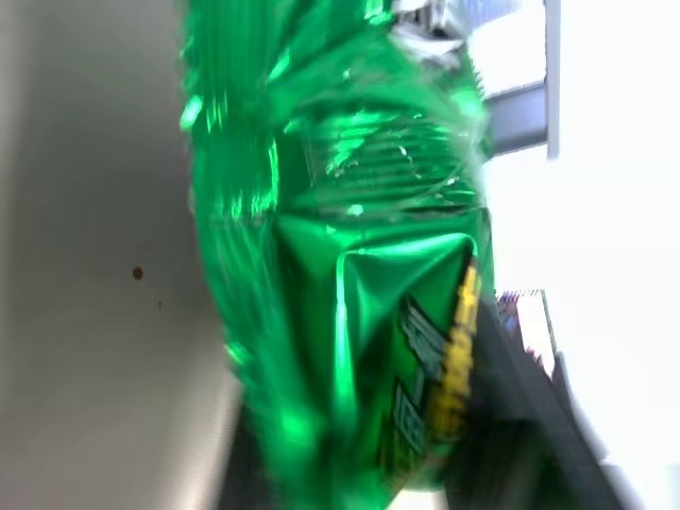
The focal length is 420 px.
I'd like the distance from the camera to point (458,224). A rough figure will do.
Maybe 0.07m.
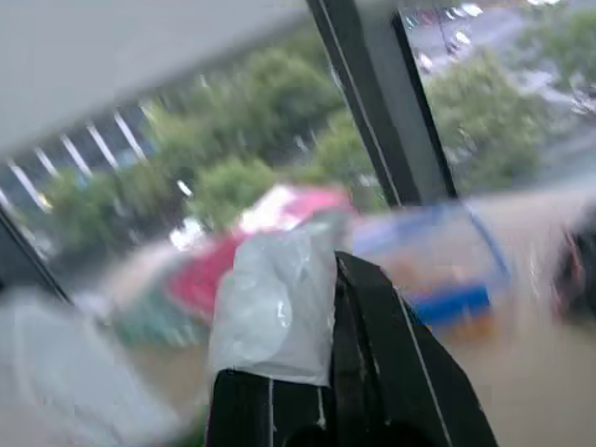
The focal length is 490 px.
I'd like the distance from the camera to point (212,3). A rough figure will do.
Maybe 0.78m.
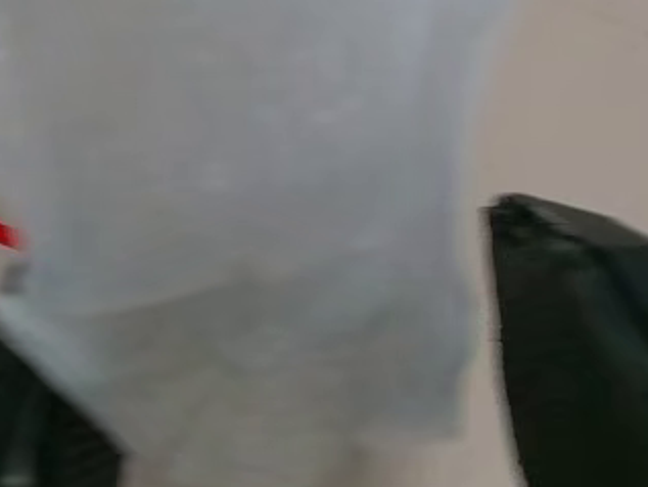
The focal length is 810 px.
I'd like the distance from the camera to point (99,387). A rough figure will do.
Maybe 0.07m.
